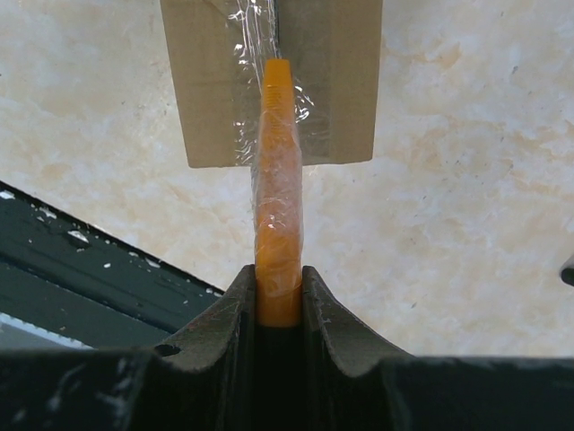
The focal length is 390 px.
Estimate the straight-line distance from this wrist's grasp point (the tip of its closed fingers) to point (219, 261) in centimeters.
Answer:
22.0

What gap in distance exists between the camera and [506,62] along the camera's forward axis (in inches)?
11.93

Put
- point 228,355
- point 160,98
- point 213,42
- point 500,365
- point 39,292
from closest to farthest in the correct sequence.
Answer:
point 500,365 → point 228,355 → point 213,42 → point 160,98 → point 39,292

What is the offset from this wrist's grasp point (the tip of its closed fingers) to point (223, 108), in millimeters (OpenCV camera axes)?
(-28, -72, 34)

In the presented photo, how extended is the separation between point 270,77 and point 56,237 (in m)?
0.28

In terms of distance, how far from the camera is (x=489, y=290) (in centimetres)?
40.4

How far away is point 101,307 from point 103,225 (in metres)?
0.08

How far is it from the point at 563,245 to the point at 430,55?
249mm

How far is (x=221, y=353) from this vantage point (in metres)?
0.07

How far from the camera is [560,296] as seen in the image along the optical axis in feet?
1.37

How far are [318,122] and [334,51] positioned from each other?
0.03m

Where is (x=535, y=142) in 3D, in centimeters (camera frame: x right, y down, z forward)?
(21.9, -6.4, 33.6)

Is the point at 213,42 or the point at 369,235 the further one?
the point at 369,235

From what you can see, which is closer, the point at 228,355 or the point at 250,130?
the point at 228,355

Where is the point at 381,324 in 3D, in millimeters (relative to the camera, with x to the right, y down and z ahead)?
(101, 116, 411)

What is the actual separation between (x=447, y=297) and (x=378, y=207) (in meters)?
0.14

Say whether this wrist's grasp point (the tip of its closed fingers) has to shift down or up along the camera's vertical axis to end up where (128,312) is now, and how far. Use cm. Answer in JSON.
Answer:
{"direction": "down", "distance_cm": 7.1}

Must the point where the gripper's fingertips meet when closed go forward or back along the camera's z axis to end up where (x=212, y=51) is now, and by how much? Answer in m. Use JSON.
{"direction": "forward", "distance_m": 0.022}

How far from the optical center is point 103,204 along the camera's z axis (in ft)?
1.06

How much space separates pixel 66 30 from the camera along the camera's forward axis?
26.7 cm

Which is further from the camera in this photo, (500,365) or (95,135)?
(95,135)

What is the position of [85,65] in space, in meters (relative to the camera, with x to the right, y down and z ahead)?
(-0.144, -0.107, 0.278)

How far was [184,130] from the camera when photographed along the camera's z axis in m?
0.19

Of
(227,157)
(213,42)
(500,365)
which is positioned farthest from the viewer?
(227,157)

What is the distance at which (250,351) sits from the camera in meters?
0.09

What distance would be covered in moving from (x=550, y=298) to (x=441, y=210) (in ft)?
0.61

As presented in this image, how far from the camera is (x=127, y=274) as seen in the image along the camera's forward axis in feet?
1.16
